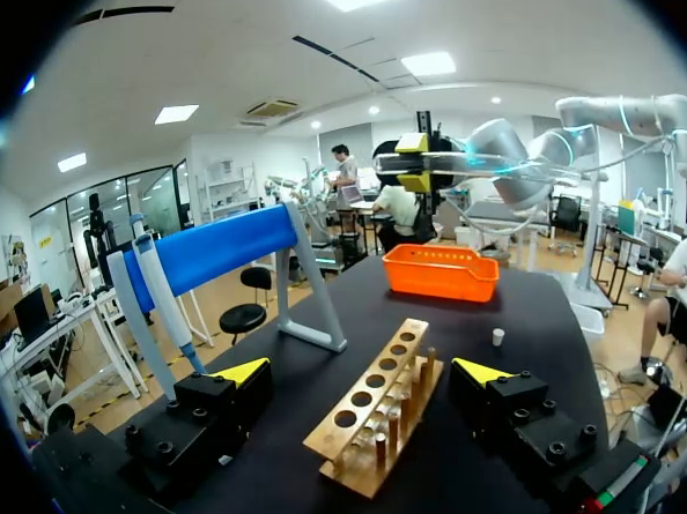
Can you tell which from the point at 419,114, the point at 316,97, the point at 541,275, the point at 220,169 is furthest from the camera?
the point at 220,169

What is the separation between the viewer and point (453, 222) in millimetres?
3708

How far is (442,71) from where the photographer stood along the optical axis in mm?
2411

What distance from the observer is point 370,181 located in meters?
5.82

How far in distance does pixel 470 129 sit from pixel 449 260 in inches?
197.15

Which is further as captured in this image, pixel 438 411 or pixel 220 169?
pixel 220 169

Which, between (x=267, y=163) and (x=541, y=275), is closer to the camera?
(x=541, y=275)

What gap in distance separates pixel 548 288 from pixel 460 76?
3624 mm

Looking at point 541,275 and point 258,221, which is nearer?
point 258,221

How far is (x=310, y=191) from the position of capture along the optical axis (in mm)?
3098

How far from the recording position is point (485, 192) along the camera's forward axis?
443.4cm

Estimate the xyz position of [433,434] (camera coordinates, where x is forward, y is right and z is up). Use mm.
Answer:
(231, 109, -221)

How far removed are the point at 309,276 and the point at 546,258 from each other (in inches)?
141.77

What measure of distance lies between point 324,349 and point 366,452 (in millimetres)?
237

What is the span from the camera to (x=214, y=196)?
13.930ft

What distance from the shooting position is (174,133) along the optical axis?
3.26m

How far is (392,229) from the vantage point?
2.64 metres

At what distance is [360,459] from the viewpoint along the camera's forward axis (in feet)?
0.67

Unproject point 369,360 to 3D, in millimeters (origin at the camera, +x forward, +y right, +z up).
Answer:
(394, 43, -178)

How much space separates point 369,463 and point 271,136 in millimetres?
6099

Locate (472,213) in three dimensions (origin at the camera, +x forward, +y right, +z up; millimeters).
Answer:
(1806, 1052, 377)

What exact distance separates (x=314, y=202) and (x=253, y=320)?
203.5cm

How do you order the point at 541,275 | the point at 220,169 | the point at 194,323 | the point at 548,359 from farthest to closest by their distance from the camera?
the point at 220,169
the point at 194,323
the point at 541,275
the point at 548,359
